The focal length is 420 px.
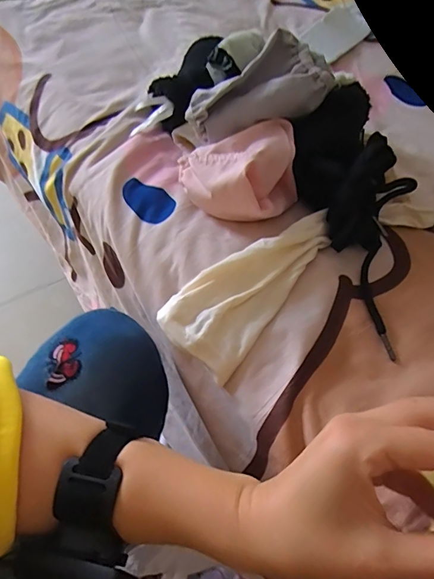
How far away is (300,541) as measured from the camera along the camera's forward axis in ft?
0.667

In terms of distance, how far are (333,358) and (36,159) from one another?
424 mm

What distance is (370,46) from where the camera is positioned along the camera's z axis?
60.1 centimetres

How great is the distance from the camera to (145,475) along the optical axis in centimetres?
24.2

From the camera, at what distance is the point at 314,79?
37.7cm

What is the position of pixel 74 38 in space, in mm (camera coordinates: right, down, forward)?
(-198, -348, 583)

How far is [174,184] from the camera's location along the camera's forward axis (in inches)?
16.81

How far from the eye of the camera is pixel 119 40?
581 millimetres

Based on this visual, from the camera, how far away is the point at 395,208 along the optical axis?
0.398m

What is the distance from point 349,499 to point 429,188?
0.356 m

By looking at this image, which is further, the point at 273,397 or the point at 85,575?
the point at 273,397

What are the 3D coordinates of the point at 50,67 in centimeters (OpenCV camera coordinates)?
(-21.3, -28.5, 54.1)

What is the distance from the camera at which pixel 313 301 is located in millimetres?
346

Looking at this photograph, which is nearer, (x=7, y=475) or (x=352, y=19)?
(x=7, y=475)

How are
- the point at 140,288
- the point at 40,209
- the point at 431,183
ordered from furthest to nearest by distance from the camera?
the point at 40,209
the point at 431,183
the point at 140,288

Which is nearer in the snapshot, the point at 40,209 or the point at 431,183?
the point at 431,183

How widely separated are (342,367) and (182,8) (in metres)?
0.598

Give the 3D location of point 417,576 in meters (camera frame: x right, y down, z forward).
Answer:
(0.088, 0.125, 0.184)

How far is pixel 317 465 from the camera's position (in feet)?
0.681

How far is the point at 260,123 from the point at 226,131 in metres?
0.032

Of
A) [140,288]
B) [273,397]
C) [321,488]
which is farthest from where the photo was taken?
[140,288]

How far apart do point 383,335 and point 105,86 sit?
44.2cm

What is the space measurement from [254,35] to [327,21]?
0.866ft
